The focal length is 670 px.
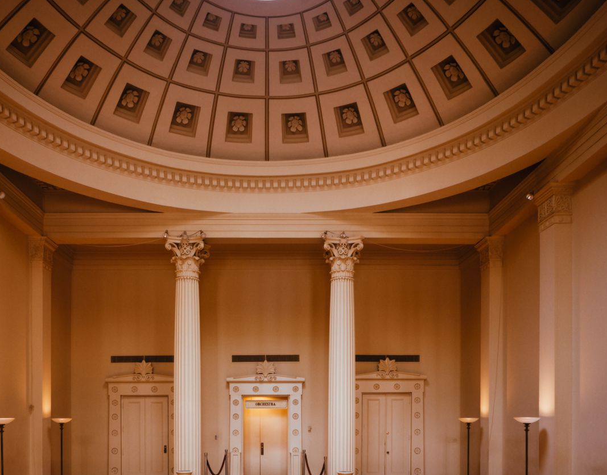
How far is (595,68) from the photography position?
11.3 meters

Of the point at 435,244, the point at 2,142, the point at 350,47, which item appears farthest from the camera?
the point at 435,244

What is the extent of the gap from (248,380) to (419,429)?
525cm

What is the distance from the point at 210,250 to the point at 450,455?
926cm

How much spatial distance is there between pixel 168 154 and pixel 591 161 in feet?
30.0

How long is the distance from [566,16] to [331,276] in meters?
8.13

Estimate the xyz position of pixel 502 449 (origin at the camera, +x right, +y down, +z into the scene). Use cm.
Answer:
(487, 523, 1651)

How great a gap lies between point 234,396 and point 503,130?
10.5 metres

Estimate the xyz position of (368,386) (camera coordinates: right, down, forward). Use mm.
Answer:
(1920, 4436, 19789)

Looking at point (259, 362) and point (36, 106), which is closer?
point (36, 106)

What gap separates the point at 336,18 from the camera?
50.3 ft

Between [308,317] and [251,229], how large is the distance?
436 cm

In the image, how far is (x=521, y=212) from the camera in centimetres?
1521

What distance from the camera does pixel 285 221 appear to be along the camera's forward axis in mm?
16824

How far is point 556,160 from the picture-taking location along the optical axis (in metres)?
13.3

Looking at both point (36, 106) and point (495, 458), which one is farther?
point (495, 458)

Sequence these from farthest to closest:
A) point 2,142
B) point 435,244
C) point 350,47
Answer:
point 435,244
point 350,47
point 2,142

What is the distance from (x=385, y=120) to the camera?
16341 mm

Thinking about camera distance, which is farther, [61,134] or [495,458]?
[495,458]

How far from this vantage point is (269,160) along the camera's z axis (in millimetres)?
17076

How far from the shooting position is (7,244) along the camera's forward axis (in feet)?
49.3

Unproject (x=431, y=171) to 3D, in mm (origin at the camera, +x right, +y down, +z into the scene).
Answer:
(2922, -1499, 15533)

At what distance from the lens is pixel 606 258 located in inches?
469
